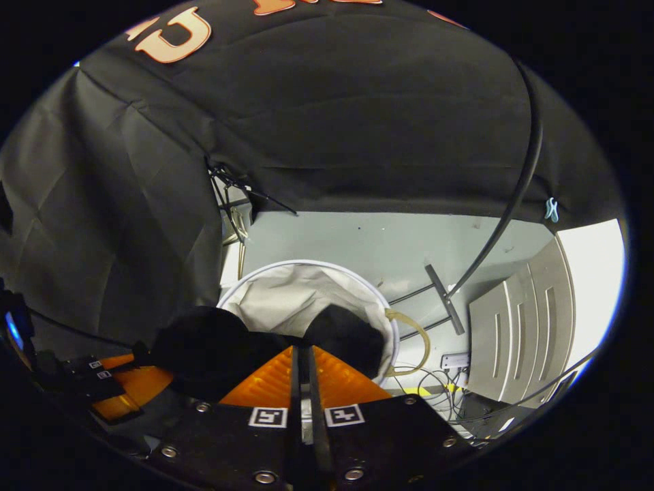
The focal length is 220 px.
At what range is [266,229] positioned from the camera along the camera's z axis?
120.5 cm

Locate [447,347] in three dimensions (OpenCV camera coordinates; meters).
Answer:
(0.498, 0.444, 0.680)

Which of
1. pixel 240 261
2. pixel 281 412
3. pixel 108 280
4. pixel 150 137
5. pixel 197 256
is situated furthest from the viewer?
pixel 240 261

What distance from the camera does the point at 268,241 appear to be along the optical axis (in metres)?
1.167

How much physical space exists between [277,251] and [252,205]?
13.98 inches

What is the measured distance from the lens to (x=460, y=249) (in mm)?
880

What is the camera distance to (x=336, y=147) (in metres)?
0.757

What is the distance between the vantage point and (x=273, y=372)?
0.365ft

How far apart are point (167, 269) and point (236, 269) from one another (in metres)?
0.387

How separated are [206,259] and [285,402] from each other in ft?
3.475

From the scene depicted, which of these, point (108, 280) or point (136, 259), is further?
point (136, 259)

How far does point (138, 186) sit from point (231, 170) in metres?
0.459

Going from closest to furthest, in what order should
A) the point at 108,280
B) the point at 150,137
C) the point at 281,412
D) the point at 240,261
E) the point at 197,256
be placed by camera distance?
the point at 281,412 < the point at 108,280 < the point at 150,137 < the point at 197,256 < the point at 240,261

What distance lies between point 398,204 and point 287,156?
1.875 ft

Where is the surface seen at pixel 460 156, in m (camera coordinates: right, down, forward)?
(0.520, -0.376, 0.647)

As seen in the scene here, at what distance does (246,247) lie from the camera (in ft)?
3.854

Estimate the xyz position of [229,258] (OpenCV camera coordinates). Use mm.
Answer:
(-542, 84, 1122)

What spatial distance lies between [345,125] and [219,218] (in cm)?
80.1

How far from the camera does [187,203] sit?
2.760ft

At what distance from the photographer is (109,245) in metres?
0.489

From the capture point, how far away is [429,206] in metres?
0.964

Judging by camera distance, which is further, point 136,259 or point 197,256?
point 197,256

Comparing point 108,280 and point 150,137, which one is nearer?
point 108,280
